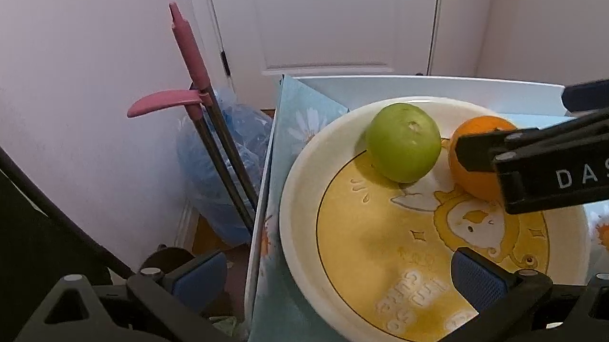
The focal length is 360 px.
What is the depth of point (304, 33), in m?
1.184
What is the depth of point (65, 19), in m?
0.483
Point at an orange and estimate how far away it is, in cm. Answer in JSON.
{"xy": [482, 186], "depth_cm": 22.4}
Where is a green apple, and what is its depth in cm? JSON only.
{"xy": [403, 139], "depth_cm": 22.5}
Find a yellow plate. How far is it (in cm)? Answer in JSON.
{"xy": [368, 246], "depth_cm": 22.6}
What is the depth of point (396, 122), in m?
0.227
